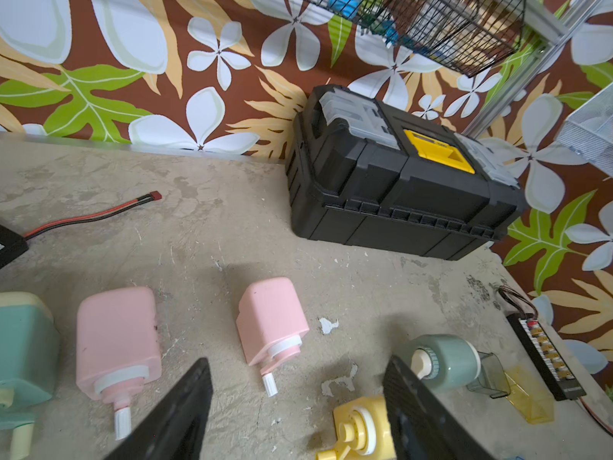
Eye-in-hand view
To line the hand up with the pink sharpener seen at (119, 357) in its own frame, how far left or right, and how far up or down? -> 13.7 centimeters left; 8.1 centimeters down
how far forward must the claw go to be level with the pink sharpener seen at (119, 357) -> ~6.8 centimeters
